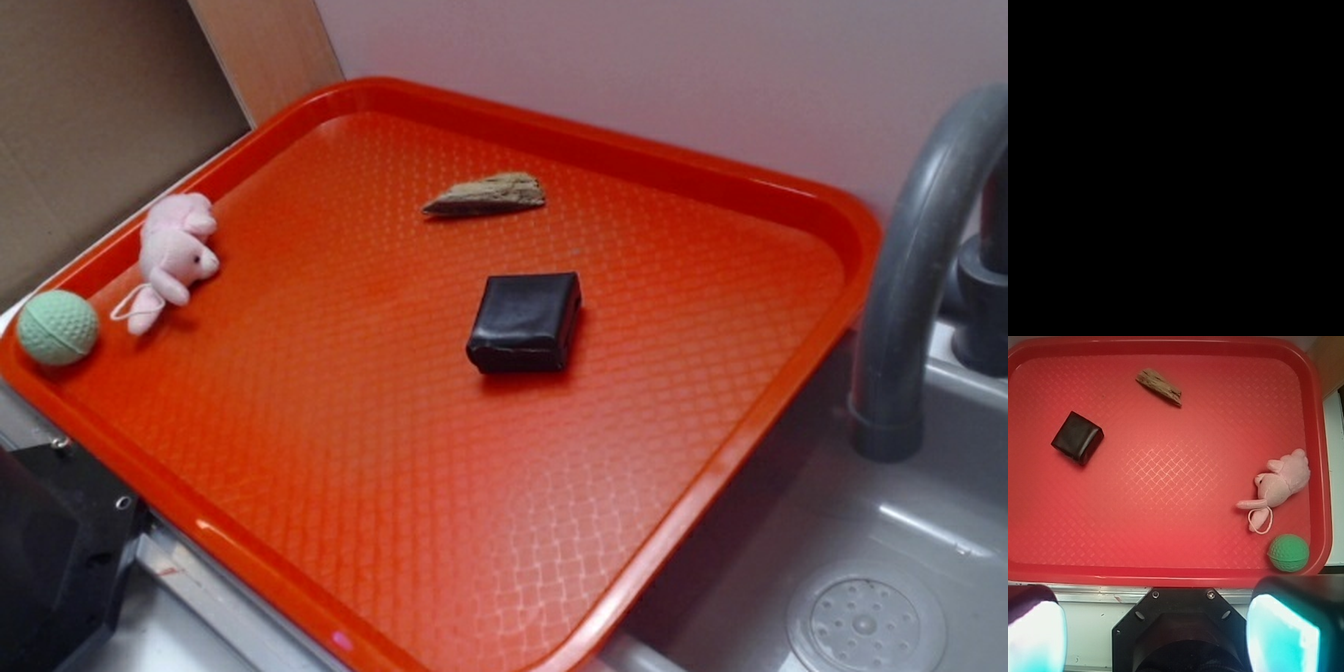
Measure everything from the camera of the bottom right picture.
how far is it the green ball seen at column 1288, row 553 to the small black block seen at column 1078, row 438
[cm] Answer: Approximately 26.2cm.
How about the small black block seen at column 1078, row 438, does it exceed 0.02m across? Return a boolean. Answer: true
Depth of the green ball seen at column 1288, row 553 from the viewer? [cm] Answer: I'd estimate 26.0cm.
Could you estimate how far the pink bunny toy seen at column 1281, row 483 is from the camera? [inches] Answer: 10.5in from the camera.
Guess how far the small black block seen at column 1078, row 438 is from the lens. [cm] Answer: Its depth is about 27.7cm.
